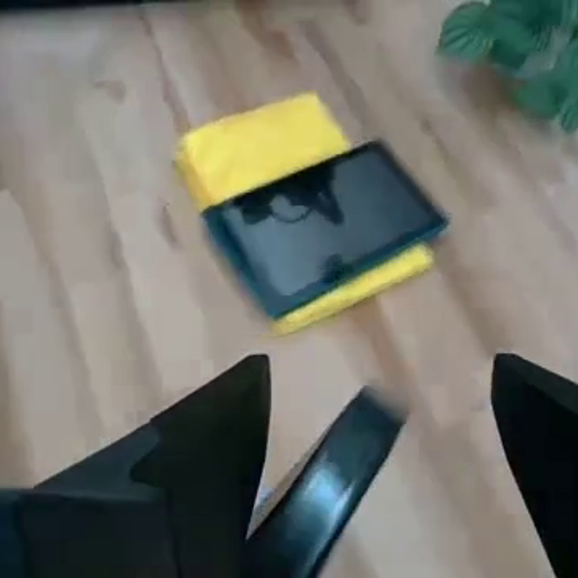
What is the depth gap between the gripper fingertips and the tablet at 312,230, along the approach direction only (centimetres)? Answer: 33.1 cm
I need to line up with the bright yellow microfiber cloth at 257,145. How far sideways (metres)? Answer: 0.085 m left
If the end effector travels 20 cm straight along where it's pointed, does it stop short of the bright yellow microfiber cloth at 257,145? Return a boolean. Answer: true
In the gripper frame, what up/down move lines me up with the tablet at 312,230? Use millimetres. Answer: 50 mm down
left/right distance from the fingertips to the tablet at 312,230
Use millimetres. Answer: 35 mm left
